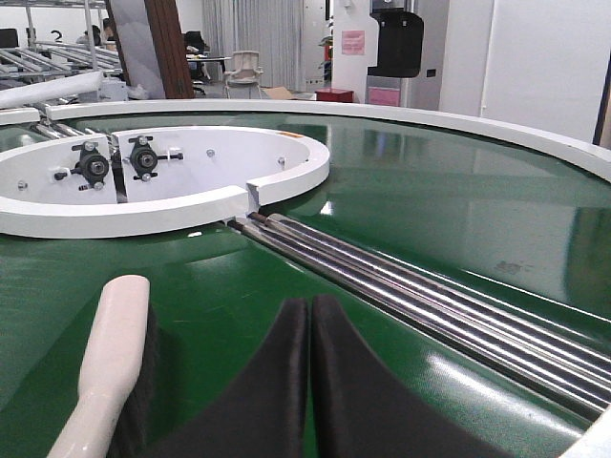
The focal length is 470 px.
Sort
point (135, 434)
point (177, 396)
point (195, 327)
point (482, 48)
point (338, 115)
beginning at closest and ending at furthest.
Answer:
1. point (135, 434)
2. point (177, 396)
3. point (195, 327)
4. point (338, 115)
5. point (482, 48)

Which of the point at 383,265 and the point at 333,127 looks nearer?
the point at 383,265

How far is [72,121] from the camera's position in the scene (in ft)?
4.850

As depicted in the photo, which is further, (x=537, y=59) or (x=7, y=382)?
(x=537, y=59)

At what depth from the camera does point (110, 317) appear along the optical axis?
13.68 inches

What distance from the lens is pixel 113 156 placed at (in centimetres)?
107.2

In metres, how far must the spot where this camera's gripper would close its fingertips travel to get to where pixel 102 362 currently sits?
0.232

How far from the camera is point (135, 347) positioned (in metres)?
0.320

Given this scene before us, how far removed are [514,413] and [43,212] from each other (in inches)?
22.40

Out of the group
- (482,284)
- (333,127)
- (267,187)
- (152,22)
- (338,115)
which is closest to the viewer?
(482,284)

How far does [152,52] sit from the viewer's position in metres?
2.040

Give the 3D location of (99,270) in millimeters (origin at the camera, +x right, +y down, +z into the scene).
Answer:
(-233, 65, 536)

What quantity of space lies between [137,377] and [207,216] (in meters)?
0.361

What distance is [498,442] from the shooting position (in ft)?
0.993

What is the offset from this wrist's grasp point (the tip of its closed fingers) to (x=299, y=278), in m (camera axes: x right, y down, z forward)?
(-0.008, 0.042, 0.399)

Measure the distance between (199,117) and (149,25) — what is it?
25.62 inches

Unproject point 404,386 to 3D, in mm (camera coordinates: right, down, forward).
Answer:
(17, 31, 83)

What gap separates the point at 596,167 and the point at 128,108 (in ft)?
4.469

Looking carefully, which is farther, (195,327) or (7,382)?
(195,327)

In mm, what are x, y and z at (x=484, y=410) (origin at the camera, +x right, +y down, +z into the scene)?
(124, 138, 332)

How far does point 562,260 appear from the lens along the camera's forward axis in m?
0.565

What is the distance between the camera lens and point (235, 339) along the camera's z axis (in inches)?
16.38

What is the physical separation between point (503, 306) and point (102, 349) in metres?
0.363

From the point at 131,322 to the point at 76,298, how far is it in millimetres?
172

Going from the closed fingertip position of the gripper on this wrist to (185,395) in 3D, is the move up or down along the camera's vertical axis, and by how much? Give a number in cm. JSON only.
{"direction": "down", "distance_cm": 10.5}

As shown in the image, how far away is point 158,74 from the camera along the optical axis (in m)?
2.084

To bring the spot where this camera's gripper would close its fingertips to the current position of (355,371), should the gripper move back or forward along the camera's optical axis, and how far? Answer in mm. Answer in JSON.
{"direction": "back", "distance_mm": 34}
